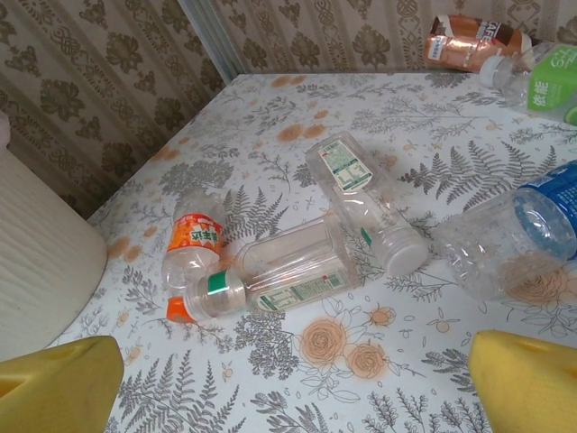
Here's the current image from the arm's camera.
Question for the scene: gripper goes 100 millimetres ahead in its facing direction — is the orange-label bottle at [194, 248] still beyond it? Yes
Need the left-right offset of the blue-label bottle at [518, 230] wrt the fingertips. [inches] right 6.1
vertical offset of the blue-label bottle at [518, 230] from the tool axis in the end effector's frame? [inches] down 1.5
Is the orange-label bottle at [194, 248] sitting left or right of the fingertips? left
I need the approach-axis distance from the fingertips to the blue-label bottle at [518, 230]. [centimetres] 14.0
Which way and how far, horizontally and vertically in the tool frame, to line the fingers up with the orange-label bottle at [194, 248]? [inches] left 4.0; down 4.6
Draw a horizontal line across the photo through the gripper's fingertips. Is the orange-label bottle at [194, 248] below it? No
